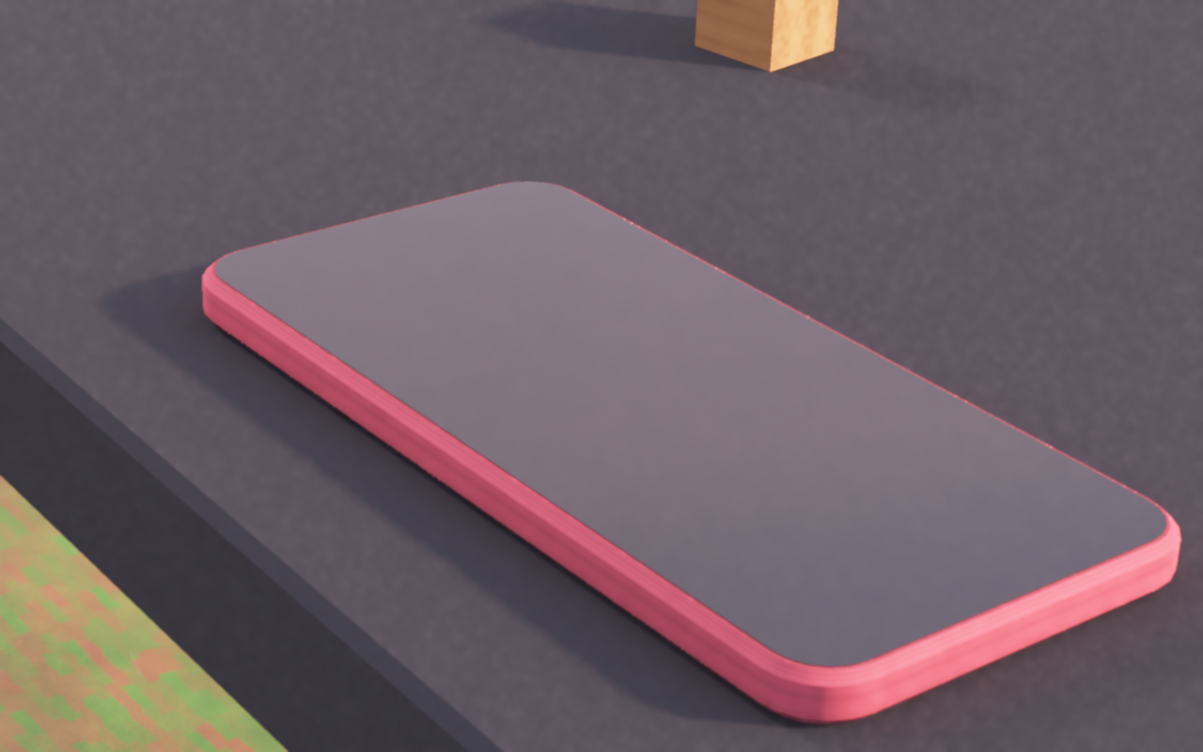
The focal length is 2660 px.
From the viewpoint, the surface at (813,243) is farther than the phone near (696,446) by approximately 3 inches.
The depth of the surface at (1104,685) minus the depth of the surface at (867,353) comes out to -3 inches.
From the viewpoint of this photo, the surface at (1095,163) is 20 inches away.
